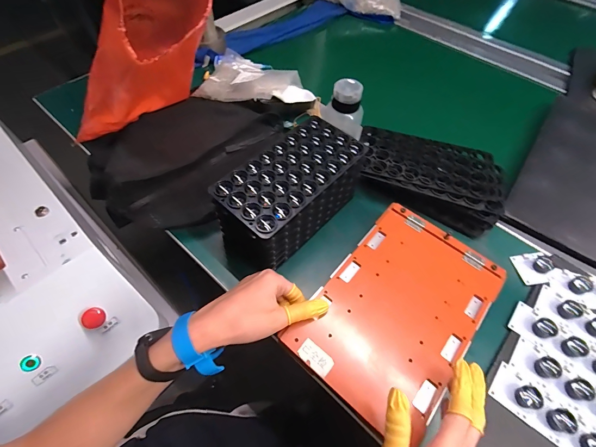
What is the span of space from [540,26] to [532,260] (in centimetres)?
111.6

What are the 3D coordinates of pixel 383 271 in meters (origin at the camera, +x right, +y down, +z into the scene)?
(0.106, 0.059, 0.376)

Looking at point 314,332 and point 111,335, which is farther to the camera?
point 111,335

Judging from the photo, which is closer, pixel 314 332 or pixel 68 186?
pixel 314 332

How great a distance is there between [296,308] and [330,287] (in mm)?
55

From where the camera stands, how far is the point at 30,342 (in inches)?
16.12

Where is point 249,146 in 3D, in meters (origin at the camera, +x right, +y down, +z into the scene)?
(-0.079, -0.126, 0.490)

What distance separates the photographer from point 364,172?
1.462 ft

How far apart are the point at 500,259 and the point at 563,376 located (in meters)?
0.152

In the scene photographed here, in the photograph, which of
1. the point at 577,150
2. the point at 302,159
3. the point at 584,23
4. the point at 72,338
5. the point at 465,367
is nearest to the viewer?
the point at 465,367

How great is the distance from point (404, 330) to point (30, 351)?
1.608 ft

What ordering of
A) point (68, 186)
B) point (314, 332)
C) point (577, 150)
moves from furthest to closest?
point (68, 186), point (577, 150), point (314, 332)

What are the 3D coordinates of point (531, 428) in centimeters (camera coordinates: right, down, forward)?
(24.7, 21.7, 31.9)

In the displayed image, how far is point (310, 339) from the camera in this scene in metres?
0.331

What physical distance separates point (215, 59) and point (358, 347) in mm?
635

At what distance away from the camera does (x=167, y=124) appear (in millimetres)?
495

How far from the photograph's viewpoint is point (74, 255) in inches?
17.07

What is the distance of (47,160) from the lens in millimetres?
803

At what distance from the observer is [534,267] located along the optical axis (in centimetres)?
41.8

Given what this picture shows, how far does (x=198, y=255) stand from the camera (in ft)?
1.415

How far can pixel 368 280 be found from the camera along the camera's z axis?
1.211 ft

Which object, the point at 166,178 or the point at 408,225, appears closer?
the point at 408,225

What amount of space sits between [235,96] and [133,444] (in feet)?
1.967
